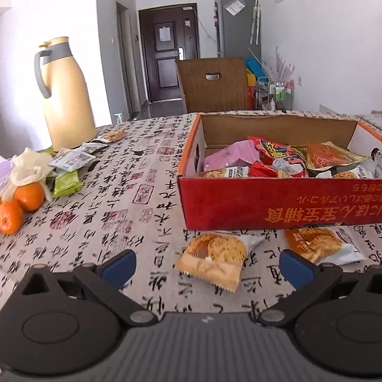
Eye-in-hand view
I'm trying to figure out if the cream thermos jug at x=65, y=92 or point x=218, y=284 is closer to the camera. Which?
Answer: Of the cream thermos jug at x=65, y=92 and point x=218, y=284, the camera is closer to point x=218, y=284.
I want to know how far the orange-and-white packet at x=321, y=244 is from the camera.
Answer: The orange-and-white packet at x=321, y=244 lies at roughly 18.7cm from the camera.
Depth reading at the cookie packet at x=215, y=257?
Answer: The cookie packet at x=215, y=257 has a depth from the camera of 18.3cm.
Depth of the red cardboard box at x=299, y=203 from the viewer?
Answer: The red cardboard box at x=299, y=203 sits 20.7cm from the camera.
